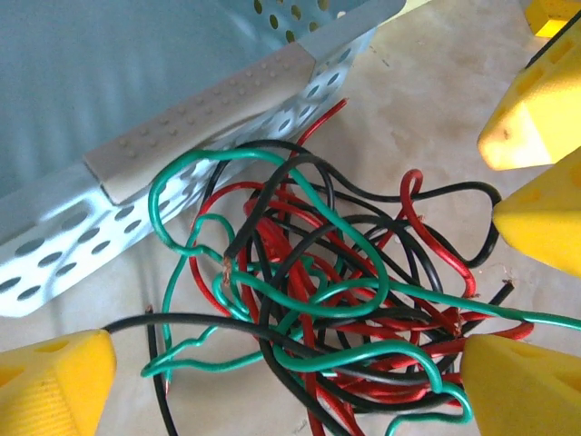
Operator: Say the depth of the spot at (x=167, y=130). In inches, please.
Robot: Relative to the camera, the spot at (x=167, y=130) sits at a depth of 4.0 inches.
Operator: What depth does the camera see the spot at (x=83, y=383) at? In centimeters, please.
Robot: Measured from the camera, the spot at (x=83, y=383) is 8.1 centimeters away.
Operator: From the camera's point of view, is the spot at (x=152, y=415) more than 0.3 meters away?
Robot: no
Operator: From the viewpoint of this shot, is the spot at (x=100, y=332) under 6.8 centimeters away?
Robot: no
